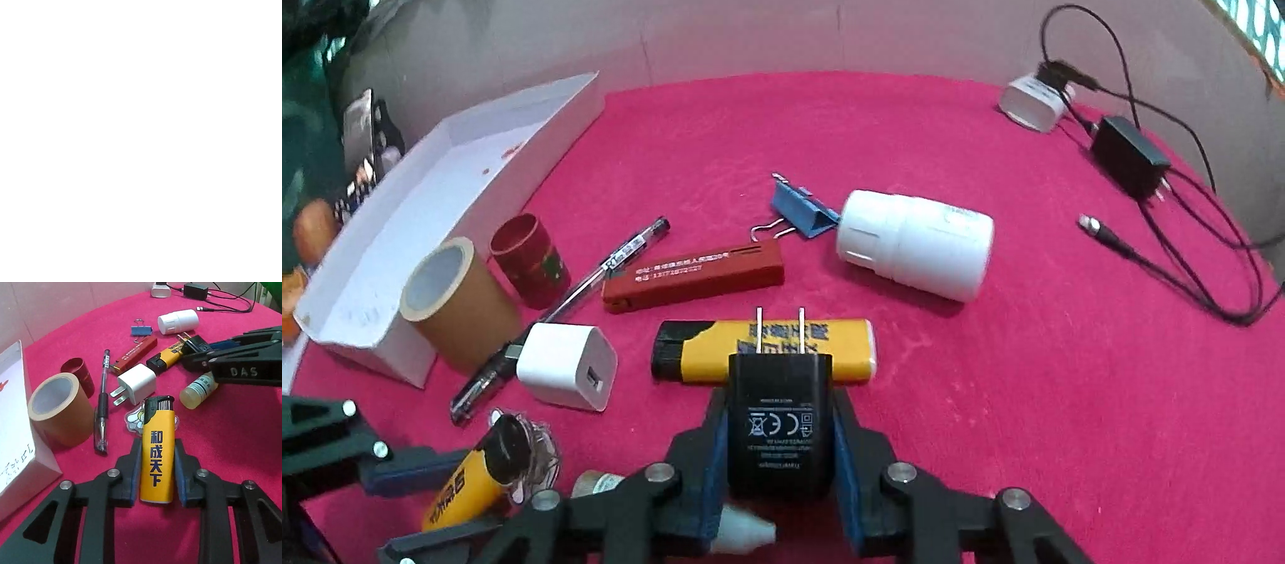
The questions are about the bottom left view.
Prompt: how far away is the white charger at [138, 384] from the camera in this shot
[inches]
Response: roughly 5.4 in

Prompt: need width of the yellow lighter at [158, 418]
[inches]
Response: roughly 0.9 in

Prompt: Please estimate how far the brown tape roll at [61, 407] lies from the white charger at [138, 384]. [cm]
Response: roughly 6.8 cm

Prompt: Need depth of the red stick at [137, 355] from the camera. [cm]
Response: roughly 18.7 cm

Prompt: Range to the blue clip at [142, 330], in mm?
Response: roughly 228 mm

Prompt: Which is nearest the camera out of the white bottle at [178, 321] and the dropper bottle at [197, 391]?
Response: the dropper bottle

